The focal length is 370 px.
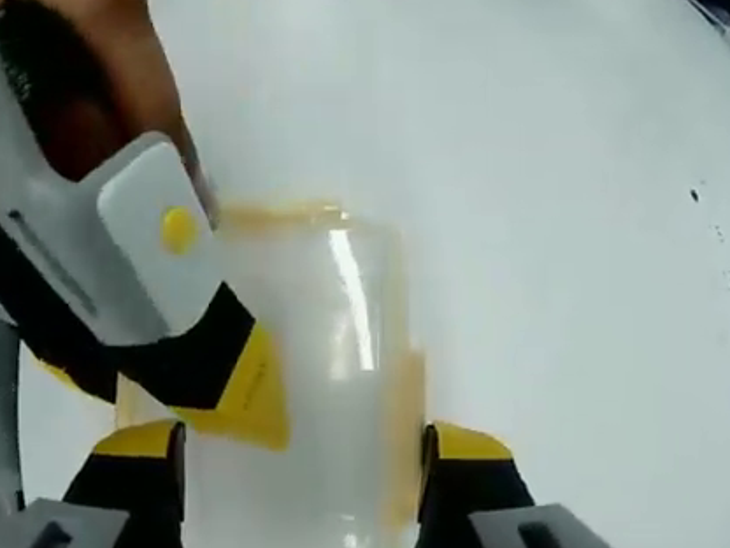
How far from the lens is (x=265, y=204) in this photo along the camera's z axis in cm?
22.8

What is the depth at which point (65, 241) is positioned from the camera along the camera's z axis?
4.2cm

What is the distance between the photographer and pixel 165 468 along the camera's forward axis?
69mm

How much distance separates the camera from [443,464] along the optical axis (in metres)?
0.083

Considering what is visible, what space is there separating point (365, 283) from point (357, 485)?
11.4 cm

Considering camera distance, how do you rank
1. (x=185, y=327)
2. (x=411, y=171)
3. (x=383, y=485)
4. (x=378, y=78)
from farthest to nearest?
(x=378, y=78)
(x=411, y=171)
(x=383, y=485)
(x=185, y=327)

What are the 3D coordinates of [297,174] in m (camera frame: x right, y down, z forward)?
(-0.044, -0.066, 0.236)

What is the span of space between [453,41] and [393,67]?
0.074 metres

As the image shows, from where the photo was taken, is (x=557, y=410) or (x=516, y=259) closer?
(x=557, y=410)

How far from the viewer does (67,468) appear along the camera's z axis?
166 mm

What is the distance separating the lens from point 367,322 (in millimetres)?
206

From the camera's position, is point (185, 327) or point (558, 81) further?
point (558, 81)

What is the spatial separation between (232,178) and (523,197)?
0.656 feet

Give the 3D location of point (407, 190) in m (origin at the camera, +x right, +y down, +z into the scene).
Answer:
(0.028, -0.053, 0.233)

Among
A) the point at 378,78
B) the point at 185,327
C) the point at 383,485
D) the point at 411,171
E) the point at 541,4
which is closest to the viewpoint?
the point at 185,327

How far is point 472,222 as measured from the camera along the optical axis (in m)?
0.225

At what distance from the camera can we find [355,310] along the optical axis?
208 mm

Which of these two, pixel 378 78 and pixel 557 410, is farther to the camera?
pixel 378 78

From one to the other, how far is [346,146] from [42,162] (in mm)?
221

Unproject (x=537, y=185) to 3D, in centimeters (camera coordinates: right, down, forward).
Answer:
(12.4, -5.8, 23.5)

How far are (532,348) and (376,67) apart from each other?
23.9cm

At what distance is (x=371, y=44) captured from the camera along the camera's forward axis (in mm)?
281
